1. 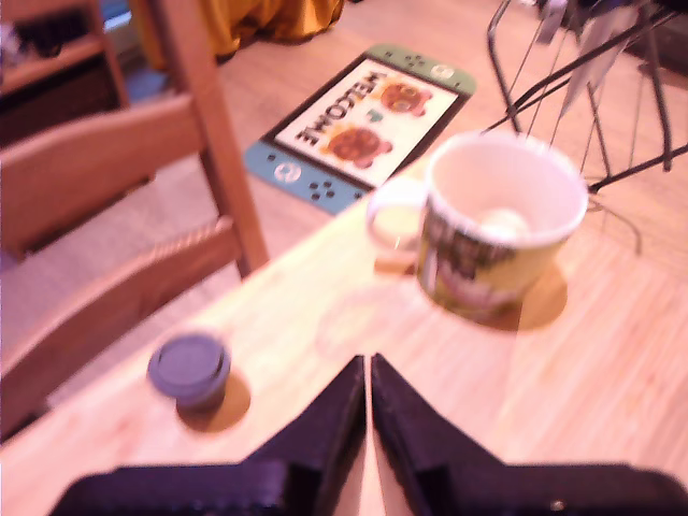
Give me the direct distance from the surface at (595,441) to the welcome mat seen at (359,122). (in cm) 142.0 cm.
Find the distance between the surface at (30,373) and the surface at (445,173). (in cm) 35.9 cm.
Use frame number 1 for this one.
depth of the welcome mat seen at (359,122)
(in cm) 156.0 cm.
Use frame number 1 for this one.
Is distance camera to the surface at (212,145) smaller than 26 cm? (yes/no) No.
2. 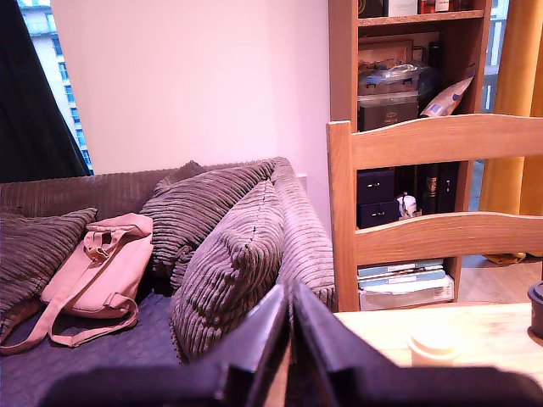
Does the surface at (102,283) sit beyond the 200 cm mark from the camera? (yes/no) No.
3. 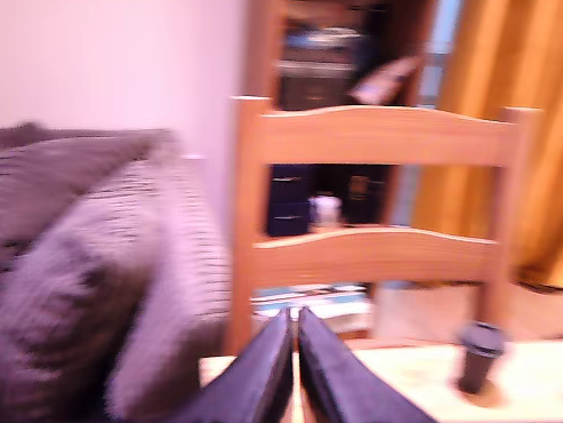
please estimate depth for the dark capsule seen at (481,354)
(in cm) 34.8 cm.
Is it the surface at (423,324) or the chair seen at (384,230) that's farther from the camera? The surface at (423,324).
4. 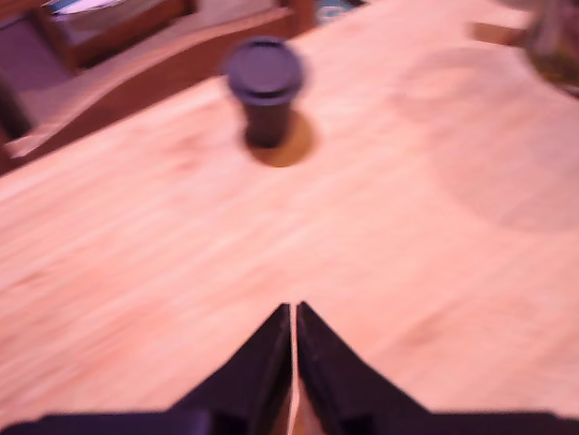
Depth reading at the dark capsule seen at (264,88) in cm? 19.1 cm.
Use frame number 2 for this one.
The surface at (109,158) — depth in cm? 134.7 cm.
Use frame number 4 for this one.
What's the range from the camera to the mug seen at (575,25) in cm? 21.9 cm.
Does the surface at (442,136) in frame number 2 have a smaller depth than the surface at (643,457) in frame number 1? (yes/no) No.
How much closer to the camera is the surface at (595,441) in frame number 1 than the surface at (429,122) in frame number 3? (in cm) 29.6 cm.
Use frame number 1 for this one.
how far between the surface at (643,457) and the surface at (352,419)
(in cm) 22.3 cm.
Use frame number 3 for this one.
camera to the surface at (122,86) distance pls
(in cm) 128.2 cm.
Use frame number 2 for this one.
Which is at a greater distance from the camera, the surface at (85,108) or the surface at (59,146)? The surface at (59,146).
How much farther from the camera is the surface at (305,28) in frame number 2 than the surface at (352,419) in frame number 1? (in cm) 115.9 cm.
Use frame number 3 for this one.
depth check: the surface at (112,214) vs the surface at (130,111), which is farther The surface at (130,111).
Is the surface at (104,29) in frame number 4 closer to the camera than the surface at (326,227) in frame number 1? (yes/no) No.
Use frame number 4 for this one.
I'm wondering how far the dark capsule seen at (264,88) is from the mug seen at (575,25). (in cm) 14.4 cm.
